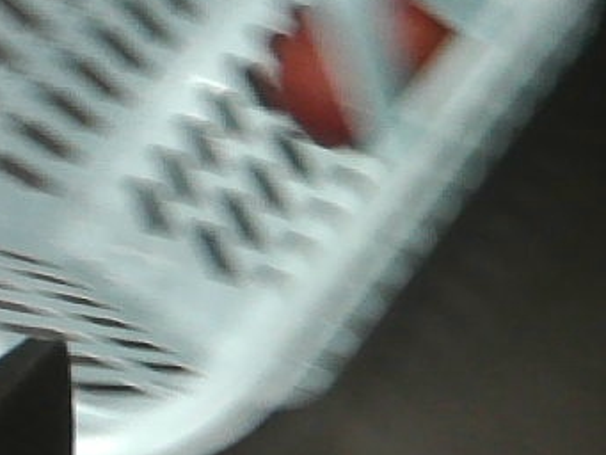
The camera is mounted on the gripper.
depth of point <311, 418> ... 0.373 m
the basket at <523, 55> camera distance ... 0.243 m
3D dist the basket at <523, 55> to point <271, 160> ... 0.179 m
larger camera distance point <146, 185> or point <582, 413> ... point <146, 185>
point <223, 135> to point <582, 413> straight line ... 0.198 m
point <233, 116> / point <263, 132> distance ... 0.017 m
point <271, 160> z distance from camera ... 0.405 m
